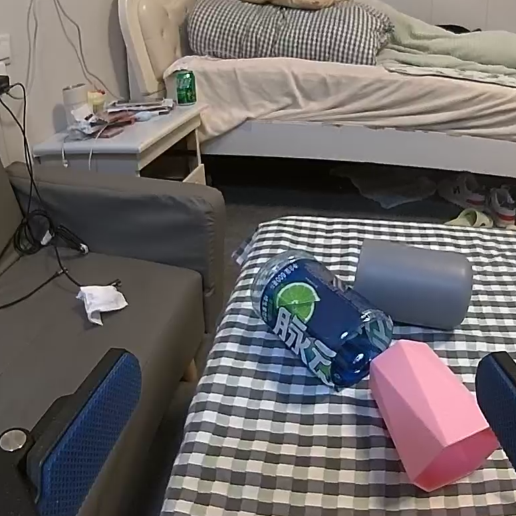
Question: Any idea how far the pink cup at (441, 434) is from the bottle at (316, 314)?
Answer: 0.127 meters

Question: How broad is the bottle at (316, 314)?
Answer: 0.065 meters

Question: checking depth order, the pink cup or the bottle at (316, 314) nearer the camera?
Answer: the pink cup

